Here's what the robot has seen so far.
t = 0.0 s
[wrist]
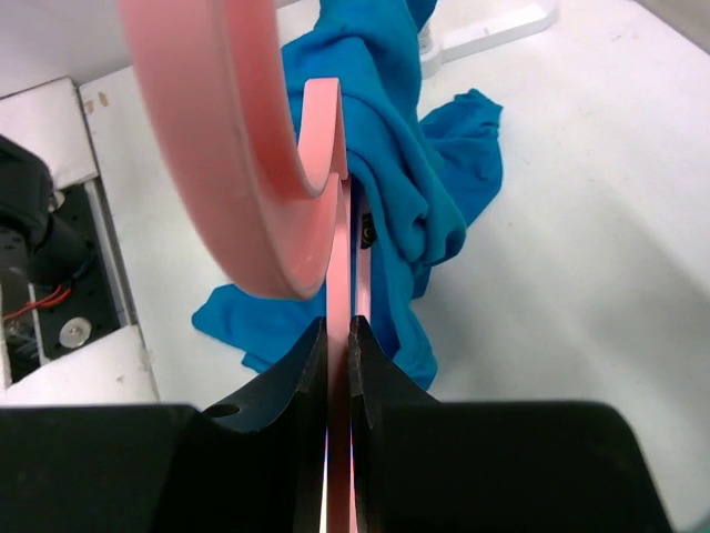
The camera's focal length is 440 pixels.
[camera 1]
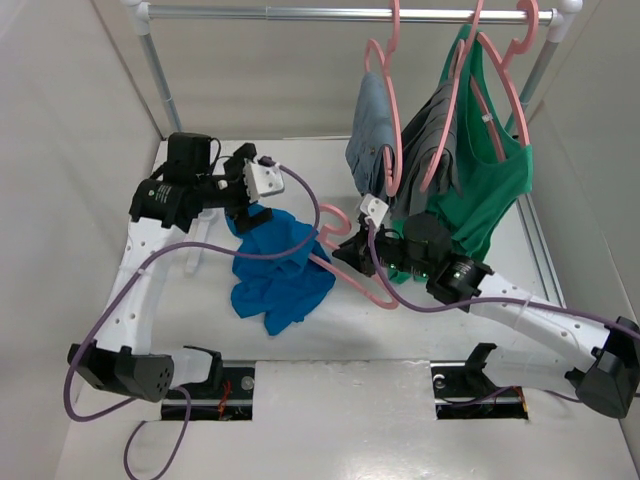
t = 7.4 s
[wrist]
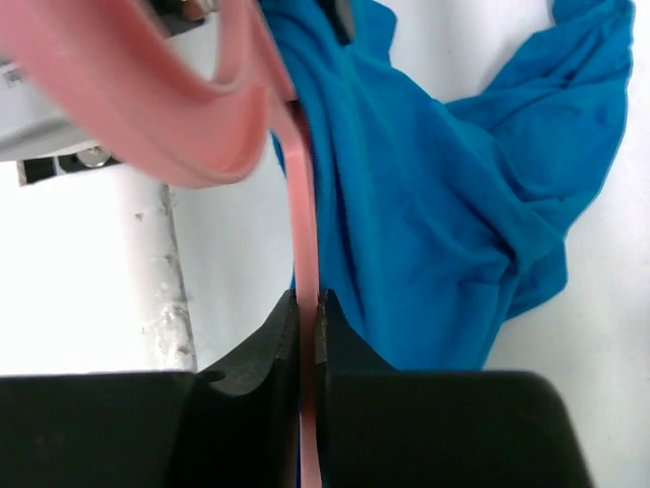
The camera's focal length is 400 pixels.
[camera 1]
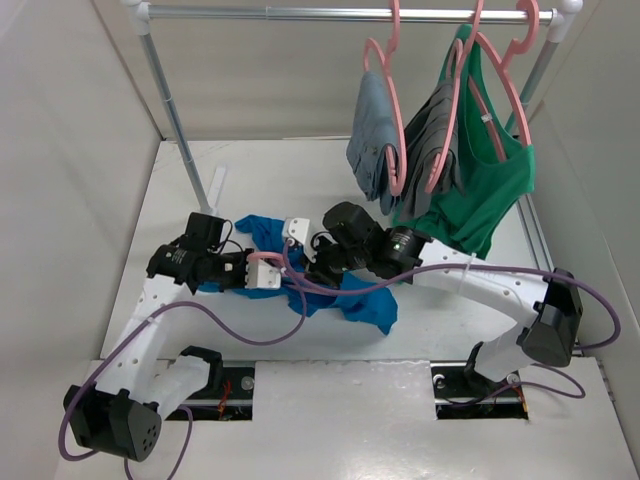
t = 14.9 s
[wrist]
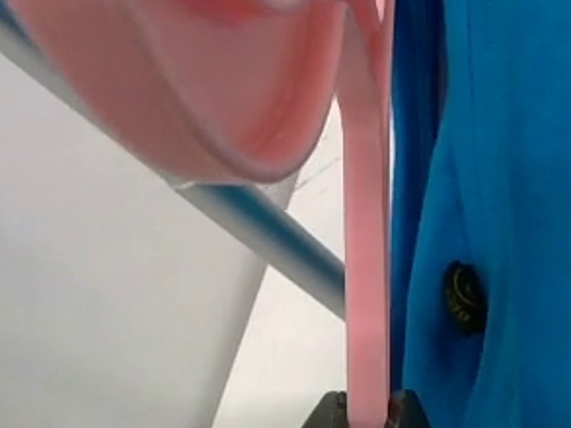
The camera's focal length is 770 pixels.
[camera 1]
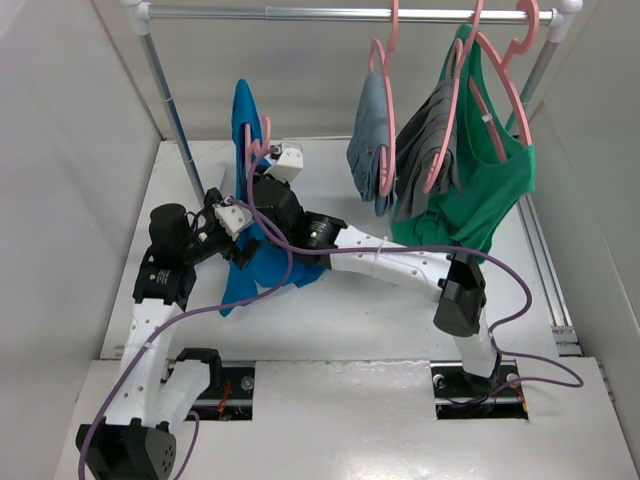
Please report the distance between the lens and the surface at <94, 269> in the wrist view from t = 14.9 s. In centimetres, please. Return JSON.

{"estimate_cm": 54.2}

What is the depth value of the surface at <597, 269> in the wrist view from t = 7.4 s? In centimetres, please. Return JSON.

{"estimate_cm": 33.1}

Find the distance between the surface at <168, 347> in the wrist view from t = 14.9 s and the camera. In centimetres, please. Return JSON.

{"estimate_cm": 58.1}

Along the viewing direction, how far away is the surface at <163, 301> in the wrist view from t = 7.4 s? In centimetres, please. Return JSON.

{"estimate_cm": 34.0}

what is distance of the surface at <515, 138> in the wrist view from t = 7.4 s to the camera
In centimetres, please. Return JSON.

{"estimate_cm": 31.5}

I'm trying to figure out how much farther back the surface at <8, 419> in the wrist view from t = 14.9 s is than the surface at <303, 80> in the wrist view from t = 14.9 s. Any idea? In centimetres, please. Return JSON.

{"estimate_cm": 40.2}

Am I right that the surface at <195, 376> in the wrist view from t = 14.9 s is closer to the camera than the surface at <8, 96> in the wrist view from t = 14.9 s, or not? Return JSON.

{"estimate": false}

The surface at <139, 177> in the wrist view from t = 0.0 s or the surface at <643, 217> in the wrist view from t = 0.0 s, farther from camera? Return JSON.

{"estimate": "surface at <139, 177> in the wrist view from t = 0.0 s"}

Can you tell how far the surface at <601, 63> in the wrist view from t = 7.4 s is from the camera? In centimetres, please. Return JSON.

{"estimate_cm": 31.3}

